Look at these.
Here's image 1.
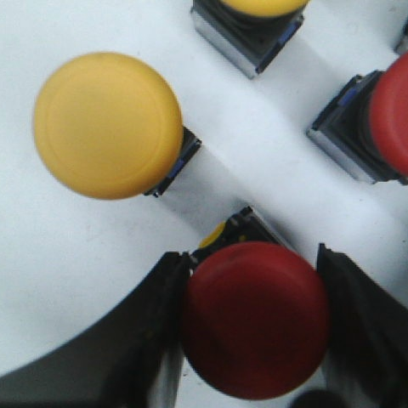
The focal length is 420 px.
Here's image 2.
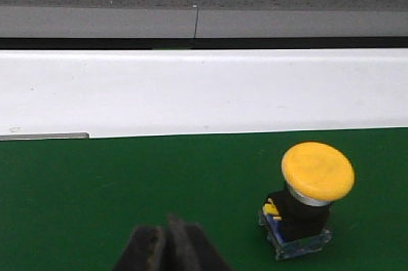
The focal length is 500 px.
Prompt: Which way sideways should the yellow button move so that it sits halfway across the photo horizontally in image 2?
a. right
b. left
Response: b

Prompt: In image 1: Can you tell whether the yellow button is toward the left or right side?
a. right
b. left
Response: b

